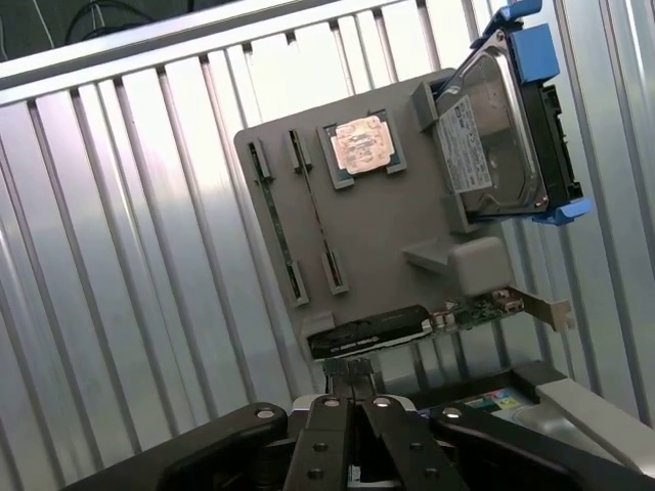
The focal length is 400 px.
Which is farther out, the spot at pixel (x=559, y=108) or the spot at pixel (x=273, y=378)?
spot at pixel (x=273, y=378)
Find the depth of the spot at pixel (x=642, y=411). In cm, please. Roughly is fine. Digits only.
38
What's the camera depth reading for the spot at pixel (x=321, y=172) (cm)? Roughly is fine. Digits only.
35
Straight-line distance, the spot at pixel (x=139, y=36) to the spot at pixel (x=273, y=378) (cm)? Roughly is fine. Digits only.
33
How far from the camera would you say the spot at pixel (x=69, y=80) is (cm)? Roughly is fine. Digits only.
35
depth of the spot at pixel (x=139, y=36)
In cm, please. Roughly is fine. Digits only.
35
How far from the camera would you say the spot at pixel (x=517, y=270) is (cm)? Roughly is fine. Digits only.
37
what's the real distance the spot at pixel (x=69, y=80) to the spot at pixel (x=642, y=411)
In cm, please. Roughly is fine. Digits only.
62
